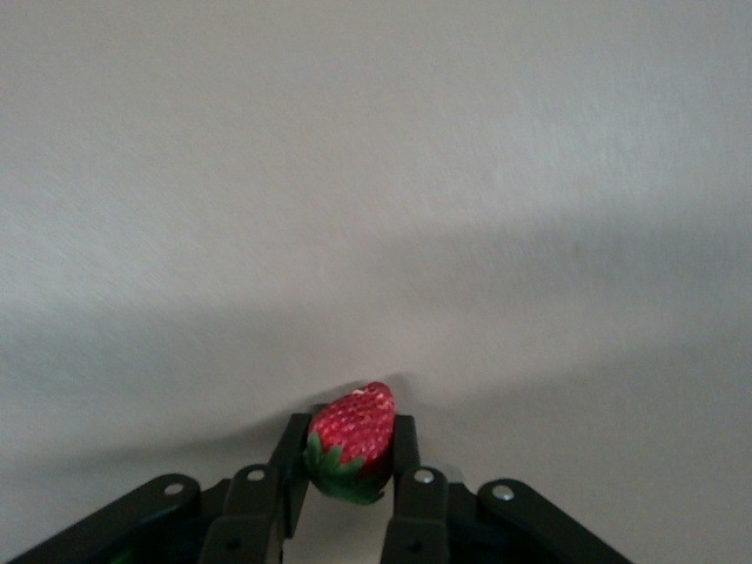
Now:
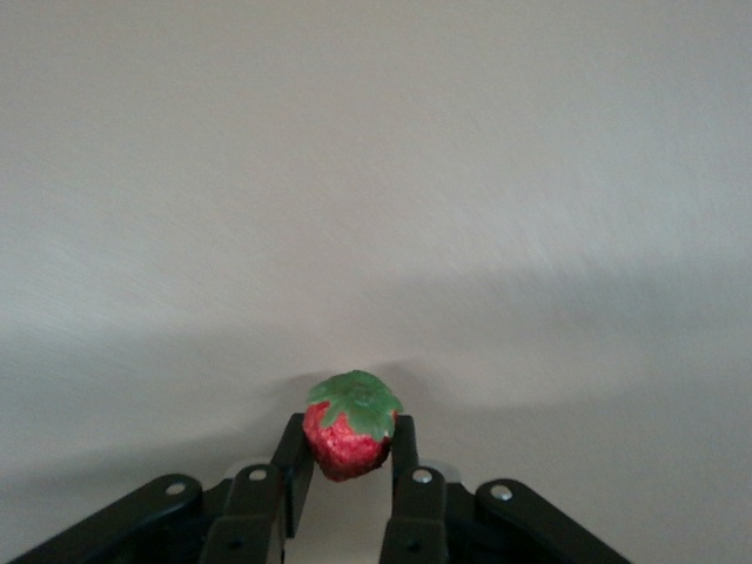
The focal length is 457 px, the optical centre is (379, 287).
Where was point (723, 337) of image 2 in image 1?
[654, 157]
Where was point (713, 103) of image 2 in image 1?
out of view
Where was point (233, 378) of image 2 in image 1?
[66, 228]
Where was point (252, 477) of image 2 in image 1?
on the gripper
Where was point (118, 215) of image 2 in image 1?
out of view
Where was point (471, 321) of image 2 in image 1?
[342, 148]
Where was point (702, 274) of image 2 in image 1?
[628, 80]
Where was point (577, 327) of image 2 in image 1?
[472, 150]
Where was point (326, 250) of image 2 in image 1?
[161, 72]
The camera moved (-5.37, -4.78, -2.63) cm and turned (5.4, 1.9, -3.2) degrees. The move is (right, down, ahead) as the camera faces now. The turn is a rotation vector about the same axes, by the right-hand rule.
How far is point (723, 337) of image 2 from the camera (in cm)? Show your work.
In image 1: (654, 157)
Lens distortion: small
Corrected for the turn = (654, 157) rotated by (-5.4, -1.9, 3.2) degrees = (634, 219)
Disparity in y = 219 - 337 = -118 px
Pixels from centre = 219 - 287 = -68 px
Depth = (focal length · move down - pixels from centre · move ahead) / disparity = (457 · (-4.78) - (-68) · (-2.63)) / (-118) = (-2184.46 - 178.84) / (-118) = -2363.3 / (-118) = 20.0 cm
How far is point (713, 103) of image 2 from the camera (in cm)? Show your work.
In image 1: out of view, so can't triangulate
Depth by eye ≈ 20.0 cm
